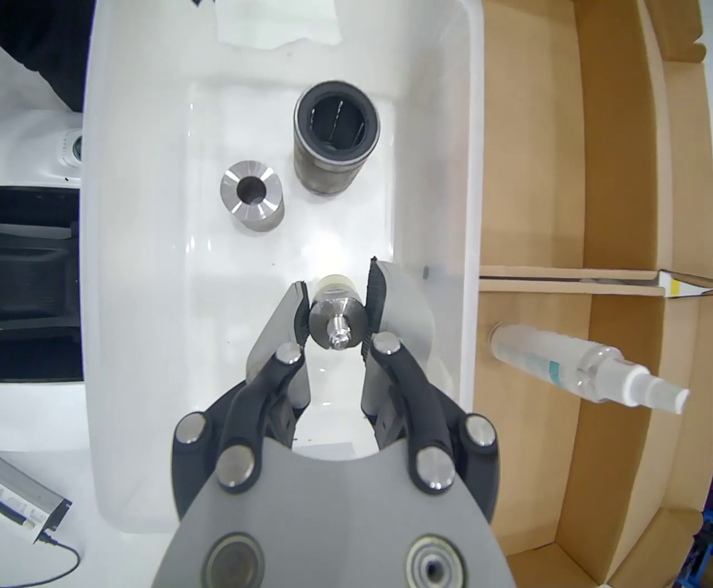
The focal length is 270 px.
Say which is more distant from the camera: the spot at pixel <119, 365> or the spot at pixel <195, 216>.
The spot at pixel <195, 216>.

Give me the depth of the spot at pixel <279, 323>. [cm]
Approximately 10.3 cm.

Compute the norm of the vector from the spot at pixel <364, 207> to the spot at pixel <279, 323>. [cm]
Approximately 15.4 cm.

Give the depth of the spot at pixel <364, 207> relative to the camera. [cm]
Approximately 22.9 cm.

Depth check: is the spot at pixel <77, 384> in front of the spot at pixel <200, 319> from the camera's point of view? Yes or no?
No.

How far from the camera would you say the spot at pixel <586, 251> is, in cm?
Approximately 26.4 cm.

